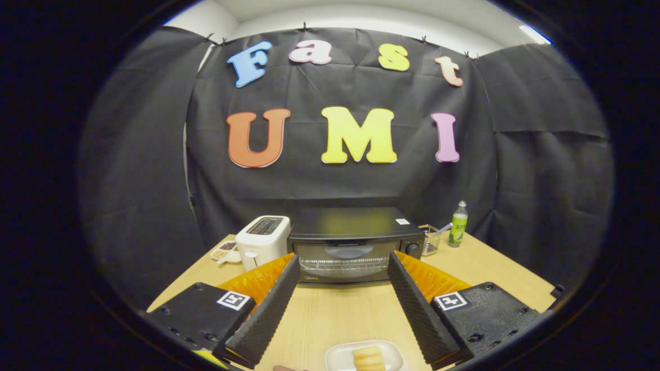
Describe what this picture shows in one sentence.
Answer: A fisheye view past two gripper fingers shows a wooden table with a black toaster oven, a white toaster, a green bottle and a white dish of food, in front of a black curtain with colourful letters on it.
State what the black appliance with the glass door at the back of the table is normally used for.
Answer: Toasting or baking food
Which is at less depth: the point at [377, 258] or the point at [237, 211]?
Answer: The point at [377, 258], by the look of it.
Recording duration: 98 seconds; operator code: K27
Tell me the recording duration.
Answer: 98 seconds
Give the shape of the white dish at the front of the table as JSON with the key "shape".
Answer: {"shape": "rounded rectangle"}
Estimate depth: the light wooden table at pixel [337, 317]. Answer in meters.
Answer: I'd estimate 0.306 metres.
Need the farther of the point at pixel [463, 203] and the point at [378, 228] from the camera.
Answer: The point at pixel [463, 203] is further.
Q: distance between the point at pixel [463, 203] and the white two-slot pop-up toaster at pixel [262, 239]? Answer in meters.
Answer: Approximately 0.659 metres.
